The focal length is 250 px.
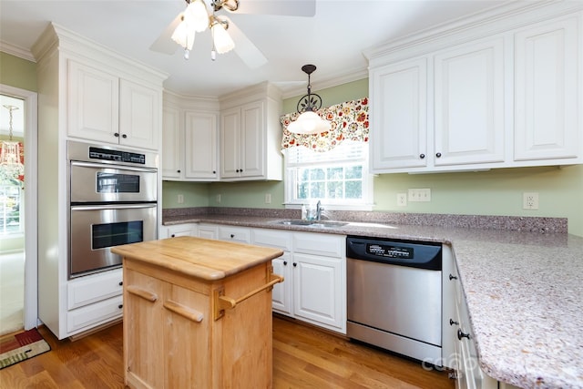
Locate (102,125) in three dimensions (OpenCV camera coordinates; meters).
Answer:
(-1.65, -0.60, 2.14)

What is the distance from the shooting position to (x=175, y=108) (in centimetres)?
308

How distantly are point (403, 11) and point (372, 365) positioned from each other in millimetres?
2474

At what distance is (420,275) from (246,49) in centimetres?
184

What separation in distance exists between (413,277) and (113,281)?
98.5 inches

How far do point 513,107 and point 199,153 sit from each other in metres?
3.10

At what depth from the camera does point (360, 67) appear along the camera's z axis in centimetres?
245

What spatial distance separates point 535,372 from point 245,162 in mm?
2862

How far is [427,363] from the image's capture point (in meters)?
1.71

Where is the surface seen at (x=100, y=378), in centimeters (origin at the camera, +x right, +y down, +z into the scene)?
(-126, 121, 162)

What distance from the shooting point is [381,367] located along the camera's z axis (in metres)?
1.72

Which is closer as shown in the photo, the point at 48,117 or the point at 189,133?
the point at 48,117

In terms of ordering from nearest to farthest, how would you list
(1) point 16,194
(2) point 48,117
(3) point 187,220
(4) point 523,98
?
(4) point 523,98, (2) point 48,117, (3) point 187,220, (1) point 16,194

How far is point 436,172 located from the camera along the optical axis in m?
2.07

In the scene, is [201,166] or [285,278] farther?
[201,166]

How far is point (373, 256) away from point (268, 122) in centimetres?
187

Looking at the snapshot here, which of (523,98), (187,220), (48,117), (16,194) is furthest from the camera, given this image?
(16,194)

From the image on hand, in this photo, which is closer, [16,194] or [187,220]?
[187,220]

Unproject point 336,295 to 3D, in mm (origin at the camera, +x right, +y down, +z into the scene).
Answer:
(375, 840, 2041)

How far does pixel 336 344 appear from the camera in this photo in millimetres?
1979

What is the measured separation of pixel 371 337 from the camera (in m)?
1.88

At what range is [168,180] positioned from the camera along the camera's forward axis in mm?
3154

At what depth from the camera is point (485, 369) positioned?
417 millimetres
